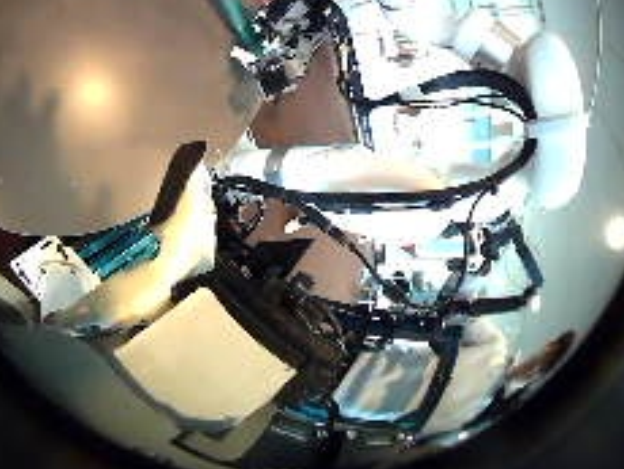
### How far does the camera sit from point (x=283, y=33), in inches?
~9.1 in

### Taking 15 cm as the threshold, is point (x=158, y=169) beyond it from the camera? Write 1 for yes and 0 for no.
1

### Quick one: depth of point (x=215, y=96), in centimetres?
~27.7 cm

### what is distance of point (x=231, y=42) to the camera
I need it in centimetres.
~24.7 cm

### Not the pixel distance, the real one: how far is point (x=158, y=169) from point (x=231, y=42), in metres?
~0.282 m

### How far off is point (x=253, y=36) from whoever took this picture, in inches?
~10.2 in

